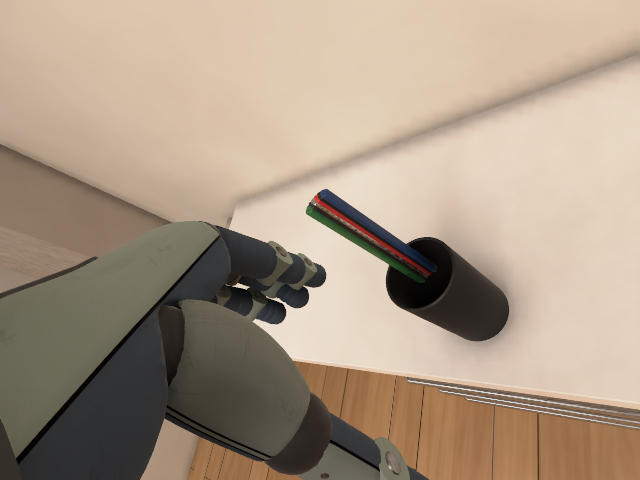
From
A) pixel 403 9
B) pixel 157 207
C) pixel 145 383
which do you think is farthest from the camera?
pixel 157 207

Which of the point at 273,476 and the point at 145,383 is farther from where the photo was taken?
the point at 273,476

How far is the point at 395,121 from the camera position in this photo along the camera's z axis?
619 mm

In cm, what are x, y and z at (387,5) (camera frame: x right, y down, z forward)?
(7.8, -27.2, 44.4)

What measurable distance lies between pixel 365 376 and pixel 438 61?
4.610 ft

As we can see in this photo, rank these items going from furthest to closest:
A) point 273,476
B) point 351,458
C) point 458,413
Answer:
1. point 273,476
2. point 458,413
3. point 351,458

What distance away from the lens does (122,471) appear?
59 millimetres

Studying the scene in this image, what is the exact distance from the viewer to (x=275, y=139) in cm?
73.1

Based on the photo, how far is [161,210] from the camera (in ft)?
3.952

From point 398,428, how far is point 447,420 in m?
0.204

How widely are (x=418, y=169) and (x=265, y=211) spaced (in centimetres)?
41.6

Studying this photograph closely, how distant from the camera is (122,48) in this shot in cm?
59.2

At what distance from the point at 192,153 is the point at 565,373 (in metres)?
0.771

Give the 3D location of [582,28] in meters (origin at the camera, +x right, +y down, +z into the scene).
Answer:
(0.290, -0.234, 0.423)

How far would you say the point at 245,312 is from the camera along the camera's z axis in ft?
0.573

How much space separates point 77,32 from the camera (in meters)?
0.581

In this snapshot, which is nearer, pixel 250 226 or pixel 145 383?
pixel 145 383

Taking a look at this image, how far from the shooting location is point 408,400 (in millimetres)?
1459

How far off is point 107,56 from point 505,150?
0.624 metres

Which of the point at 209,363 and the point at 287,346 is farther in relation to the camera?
the point at 287,346

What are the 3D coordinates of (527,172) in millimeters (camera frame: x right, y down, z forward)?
(257, -84, 474)

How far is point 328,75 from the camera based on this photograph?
55.9 cm

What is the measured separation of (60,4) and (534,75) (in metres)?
0.653
